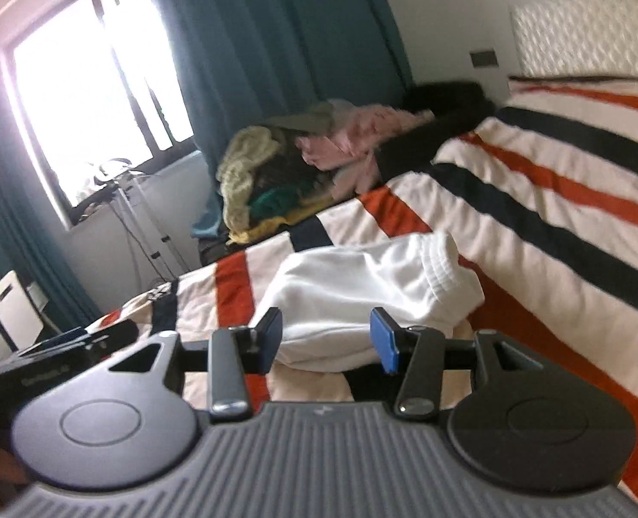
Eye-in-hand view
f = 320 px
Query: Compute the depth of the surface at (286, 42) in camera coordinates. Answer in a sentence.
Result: The surface at (286, 42) sits about 1.51 metres away.
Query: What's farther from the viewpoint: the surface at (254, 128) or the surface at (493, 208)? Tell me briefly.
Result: the surface at (254, 128)
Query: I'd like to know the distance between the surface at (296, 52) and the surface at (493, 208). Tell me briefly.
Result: Straight line: 1.52 metres.
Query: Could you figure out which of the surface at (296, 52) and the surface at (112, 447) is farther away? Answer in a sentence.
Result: The surface at (296, 52) is more distant.
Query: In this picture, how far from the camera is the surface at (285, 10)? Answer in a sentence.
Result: It's roughly 1.44 metres from the lens.
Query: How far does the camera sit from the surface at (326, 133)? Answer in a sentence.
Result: The camera is 1.48 metres from the surface at (326, 133).
